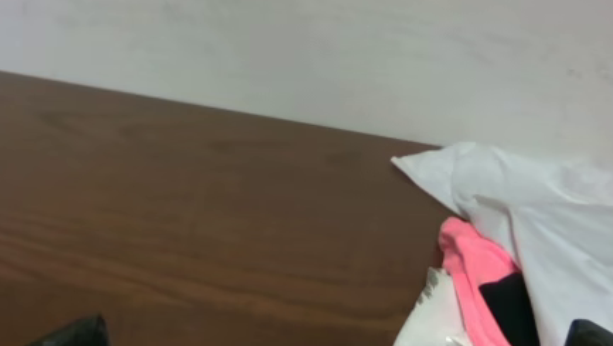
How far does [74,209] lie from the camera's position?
399mm

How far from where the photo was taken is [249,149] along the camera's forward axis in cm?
53.5

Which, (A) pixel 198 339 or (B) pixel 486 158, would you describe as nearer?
(A) pixel 198 339

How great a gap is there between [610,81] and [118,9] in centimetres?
61.6

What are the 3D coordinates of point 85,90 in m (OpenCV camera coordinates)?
(-0.285, -0.107, 0.617)

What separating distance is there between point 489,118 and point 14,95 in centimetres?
59.0

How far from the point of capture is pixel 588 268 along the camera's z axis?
0.323 metres

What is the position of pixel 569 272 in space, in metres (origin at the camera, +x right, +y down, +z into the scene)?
(0.190, 0.072, 0.317)

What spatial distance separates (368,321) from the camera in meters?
0.328

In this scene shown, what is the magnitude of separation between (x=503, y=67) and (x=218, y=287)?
43.4 cm

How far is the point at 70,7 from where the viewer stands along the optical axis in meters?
0.587

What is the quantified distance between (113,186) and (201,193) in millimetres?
79

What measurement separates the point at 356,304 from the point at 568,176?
1.285ft

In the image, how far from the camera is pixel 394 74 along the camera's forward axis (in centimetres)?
57.6

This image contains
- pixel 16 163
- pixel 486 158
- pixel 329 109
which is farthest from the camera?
pixel 329 109

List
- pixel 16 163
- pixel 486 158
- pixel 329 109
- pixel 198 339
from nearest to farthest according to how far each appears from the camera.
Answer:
pixel 198 339
pixel 16 163
pixel 486 158
pixel 329 109

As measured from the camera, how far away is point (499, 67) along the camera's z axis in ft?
1.830

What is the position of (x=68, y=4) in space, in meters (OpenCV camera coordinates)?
(-0.290, -0.206, 0.586)

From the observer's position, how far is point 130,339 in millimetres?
292

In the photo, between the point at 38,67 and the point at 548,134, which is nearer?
the point at 548,134

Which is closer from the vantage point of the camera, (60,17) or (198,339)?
(198,339)

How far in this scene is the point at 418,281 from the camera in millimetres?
372

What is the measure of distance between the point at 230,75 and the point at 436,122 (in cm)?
27.6
